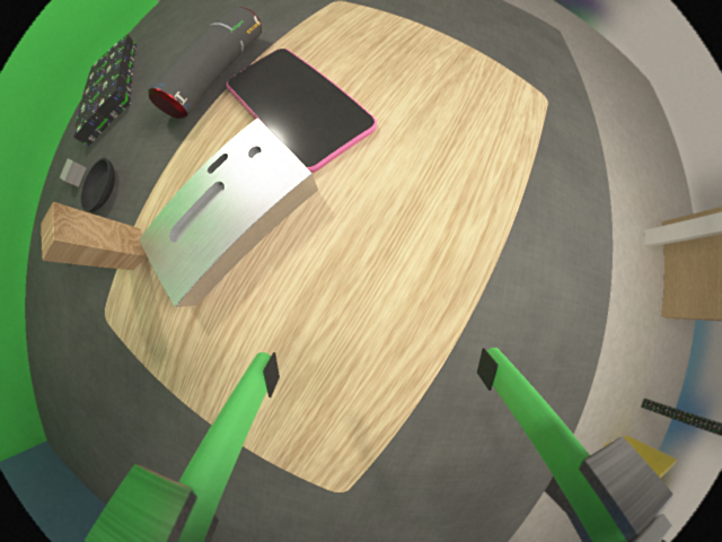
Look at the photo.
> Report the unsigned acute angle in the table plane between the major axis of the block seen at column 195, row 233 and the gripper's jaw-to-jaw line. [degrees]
42 degrees
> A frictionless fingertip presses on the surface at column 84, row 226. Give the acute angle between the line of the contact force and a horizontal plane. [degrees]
0 degrees
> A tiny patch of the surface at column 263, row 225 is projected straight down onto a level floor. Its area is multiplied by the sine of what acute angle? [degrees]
0 degrees
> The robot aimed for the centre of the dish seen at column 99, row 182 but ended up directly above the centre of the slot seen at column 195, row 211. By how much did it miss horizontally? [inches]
7 inches
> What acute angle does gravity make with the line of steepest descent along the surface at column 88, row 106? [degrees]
90 degrees
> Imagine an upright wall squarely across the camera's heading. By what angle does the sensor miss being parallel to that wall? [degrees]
86 degrees
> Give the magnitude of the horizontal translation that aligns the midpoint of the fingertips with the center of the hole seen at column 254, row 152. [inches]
6 inches
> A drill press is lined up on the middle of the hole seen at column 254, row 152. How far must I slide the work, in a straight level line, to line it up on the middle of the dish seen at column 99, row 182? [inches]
9 inches
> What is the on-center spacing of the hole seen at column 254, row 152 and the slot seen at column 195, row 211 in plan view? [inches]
2 inches
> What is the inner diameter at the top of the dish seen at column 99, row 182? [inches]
2 inches
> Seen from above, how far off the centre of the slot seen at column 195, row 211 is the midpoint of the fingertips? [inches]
6 inches
